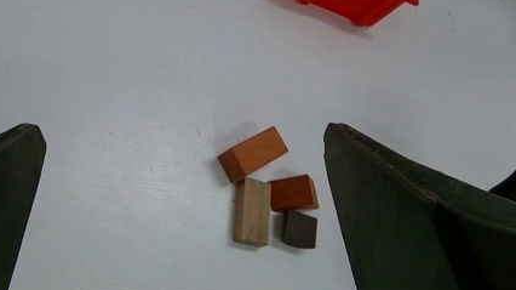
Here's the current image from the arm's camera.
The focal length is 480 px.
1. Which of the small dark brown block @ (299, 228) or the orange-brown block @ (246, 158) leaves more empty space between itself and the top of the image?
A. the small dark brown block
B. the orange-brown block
A
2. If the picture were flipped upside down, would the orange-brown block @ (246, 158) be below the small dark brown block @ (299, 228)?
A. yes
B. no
A
